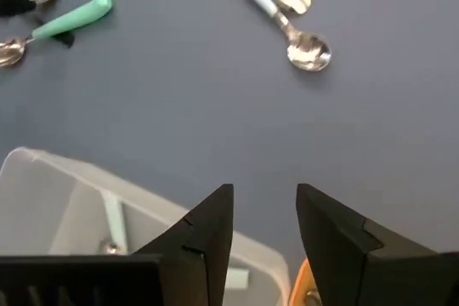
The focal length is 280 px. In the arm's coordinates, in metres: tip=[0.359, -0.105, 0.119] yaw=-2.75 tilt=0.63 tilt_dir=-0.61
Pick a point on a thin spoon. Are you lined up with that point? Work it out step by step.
Thin spoon: at (309, 52)
Spot straight below the gripper: (314, 198)
Error right in the image: about 0.003 m
Error up in the image: about 0.119 m
Image right, in the arm's axes = (cos(yaw), sin(yaw)) = (cos(-2.75), sin(-2.75)) = (-0.924, -0.382)
Image up, in the arm's axes = (-sin(yaw), cos(yaw)) = (0.382, -0.924)
Move = error right * image right + error up * image up = 0.003 * (-0.924, -0.382) + 0.119 * (0.382, -0.924) = (0.043, -0.111) m
Goal = tip + move = (0.359, -0.105) + (0.043, -0.111) = (0.402, -0.216) m
Length of the move = sqrt(0.043^2 + (-0.111)^2) = 0.119 m
Lined up (within 0.02 m)? 0.119 >= 0.02, so no
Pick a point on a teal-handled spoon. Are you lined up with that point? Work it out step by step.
Teal-handled spoon: at (2, 54)
Spot straight below the gripper: (314, 198)
Error right in the image: about -0.365 m
Error up in the image: about 0.174 m
Image right, in the arm's axes = (cos(yaw), sin(yaw)) = (cos(-2.75), sin(-2.75)) = (-0.924, -0.382)
Image up, in the arm's axes = (-sin(yaw), cos(yaw)) = (0.382, -0.924)
Move = error right * image right + error up * image up = -0.365 * (-0.924, -0.382) + 0.174 * (0.382, -0.924) = (0.404, -0.021) m
Goal = tip + move = (0.359, -0.105) + (0.404, -0.021) = (0.763, -0.126) m
Length of the move = sqrt(0.404^2 + (-0.021)^2) = 0.405 m
Lined up (within 0.02 m)? 0.405 >= 0.02, so no
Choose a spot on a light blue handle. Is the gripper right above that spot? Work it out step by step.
Light blue handle: at (87, 14)
Spot straight below the gripper: (314, 198)
Error right in the image: about -0.236 m
Error up in the image: about 0.202 m
Image right, in the arm's axes = (cos(yaw), sin(yaw)) = (cos(-2.75), sin(-2.75)) = (-0.924, -0.382)
Image up, in the arm's axes = (-sin(yaw), cos(yaw)) = (0.382, -0.924)
Move = error right * image right + error up * image up = -0.236 * (-0.924, -0.382) + 0.202 * (0.382, -0.924) = (0.295, -0.096) m
Goal = tip + move = (0.359, -0.105) + (0.295, -0.096) = (0.654, -0.201) m
Length of the move = sqrt(0.295^2 + (-0.096)^2) = 0.310 m
Lined up (within 0.02 m)? 0.310 >= 0.02, so no
